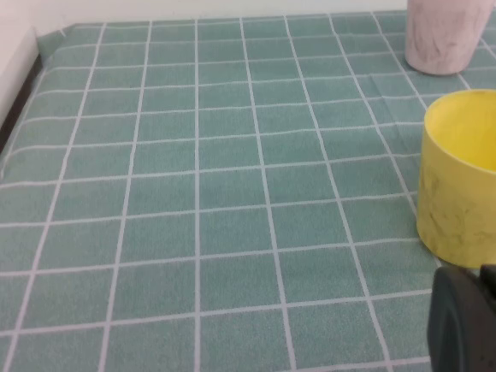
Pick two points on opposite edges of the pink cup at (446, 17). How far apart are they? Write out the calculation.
Real size ≈ 7.0 cm
Endpoints: (407, 16), (488, 19)
Size in pixels = sqrt((488 - 407)^2 + (19 - 16)^2) = 81 px
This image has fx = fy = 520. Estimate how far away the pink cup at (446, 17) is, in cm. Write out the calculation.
Depth = focal length * real size / size in pixels = 520 * 7.0 / 81 = 44.9 cm
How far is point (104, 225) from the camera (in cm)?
35.2
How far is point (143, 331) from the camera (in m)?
0.291
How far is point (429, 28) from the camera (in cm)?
46.8
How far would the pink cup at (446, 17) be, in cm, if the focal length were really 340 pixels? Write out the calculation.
Depth = focal length * real size / size in pixels = 340 * 7.0 / 81 = 29.4 cm
